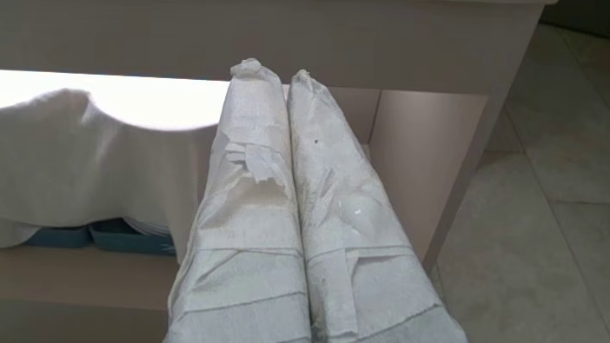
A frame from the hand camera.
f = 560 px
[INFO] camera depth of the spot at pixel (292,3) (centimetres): 42.2
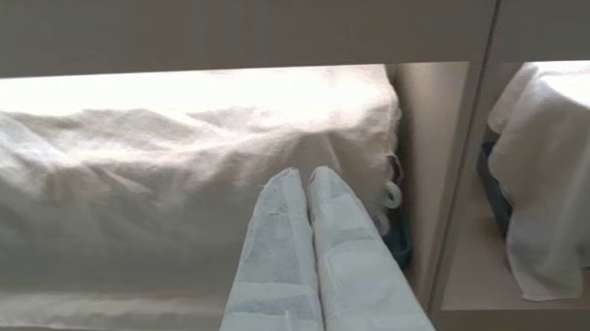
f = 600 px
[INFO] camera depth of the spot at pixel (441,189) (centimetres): 71.0
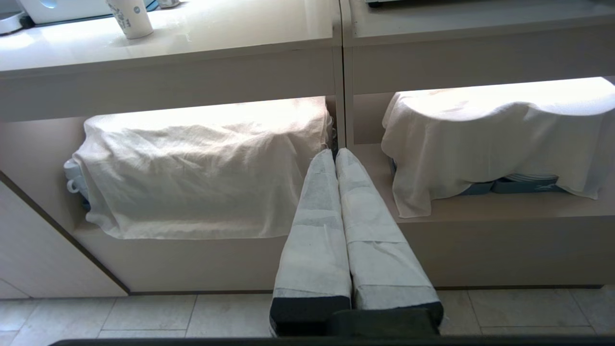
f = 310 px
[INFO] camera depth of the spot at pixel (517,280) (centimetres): 102.6
